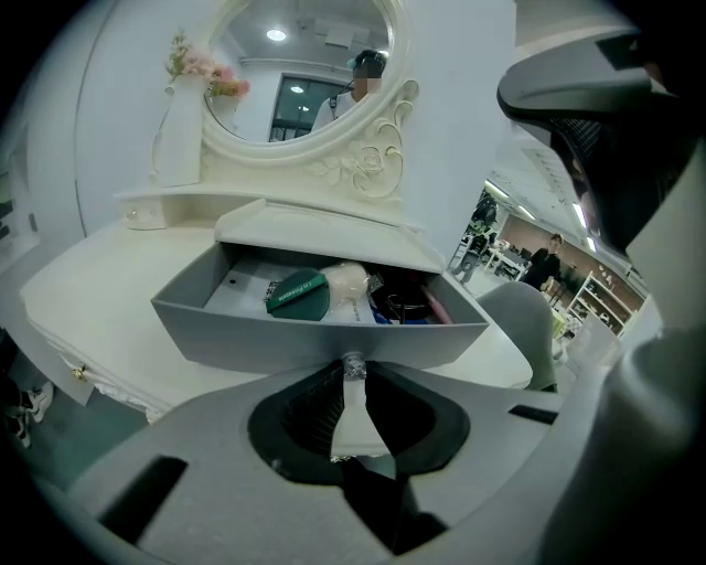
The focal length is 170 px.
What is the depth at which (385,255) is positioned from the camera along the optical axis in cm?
16.7

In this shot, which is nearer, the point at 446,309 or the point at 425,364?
the point at 425,364

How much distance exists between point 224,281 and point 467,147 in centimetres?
64.3

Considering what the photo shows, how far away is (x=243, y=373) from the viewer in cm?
11.2

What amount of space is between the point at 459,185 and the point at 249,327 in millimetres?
601

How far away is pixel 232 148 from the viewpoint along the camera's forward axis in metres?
0.267

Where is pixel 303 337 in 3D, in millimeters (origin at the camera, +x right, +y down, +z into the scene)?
(-30, 36, 100)

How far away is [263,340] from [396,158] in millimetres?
434

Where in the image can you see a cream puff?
(345,281)

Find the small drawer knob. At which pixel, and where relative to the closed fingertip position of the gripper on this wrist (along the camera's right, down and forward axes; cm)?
(353, 362), offset (-0.6, 0.1, -0.6)

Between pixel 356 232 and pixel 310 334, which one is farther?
pixel 356 232

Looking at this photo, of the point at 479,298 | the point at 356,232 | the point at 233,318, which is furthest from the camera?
the point at 479,298

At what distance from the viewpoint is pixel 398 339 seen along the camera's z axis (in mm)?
109

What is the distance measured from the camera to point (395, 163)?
1.117ft

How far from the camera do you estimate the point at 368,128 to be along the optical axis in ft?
0.955

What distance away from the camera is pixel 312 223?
0.668 feet

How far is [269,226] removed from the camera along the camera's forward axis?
164 mm

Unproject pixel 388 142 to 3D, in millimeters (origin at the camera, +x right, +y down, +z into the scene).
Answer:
(87, -315, 314)

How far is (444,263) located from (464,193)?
43.8cm

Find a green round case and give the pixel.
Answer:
[298,295]

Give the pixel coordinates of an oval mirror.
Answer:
[303, 66]
